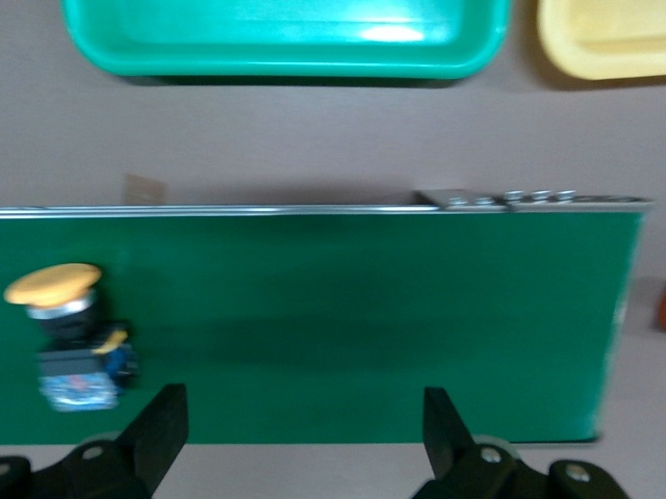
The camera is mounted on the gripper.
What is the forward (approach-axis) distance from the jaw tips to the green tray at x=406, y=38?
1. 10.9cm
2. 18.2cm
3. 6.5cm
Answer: 1
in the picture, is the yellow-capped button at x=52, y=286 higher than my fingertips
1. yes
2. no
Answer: 1
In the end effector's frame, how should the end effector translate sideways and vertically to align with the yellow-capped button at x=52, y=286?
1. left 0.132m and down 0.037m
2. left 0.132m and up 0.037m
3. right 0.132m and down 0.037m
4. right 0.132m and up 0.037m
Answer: 2
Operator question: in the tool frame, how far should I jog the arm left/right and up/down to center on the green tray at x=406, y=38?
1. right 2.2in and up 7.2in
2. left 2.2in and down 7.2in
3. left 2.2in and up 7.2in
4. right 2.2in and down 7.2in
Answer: 1
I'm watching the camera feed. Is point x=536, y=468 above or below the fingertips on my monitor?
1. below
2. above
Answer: 1
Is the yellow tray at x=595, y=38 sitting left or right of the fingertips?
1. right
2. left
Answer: 1
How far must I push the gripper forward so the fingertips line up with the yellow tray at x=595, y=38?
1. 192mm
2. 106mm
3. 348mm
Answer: 2
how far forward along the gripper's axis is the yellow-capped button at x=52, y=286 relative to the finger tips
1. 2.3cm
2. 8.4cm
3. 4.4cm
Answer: 3
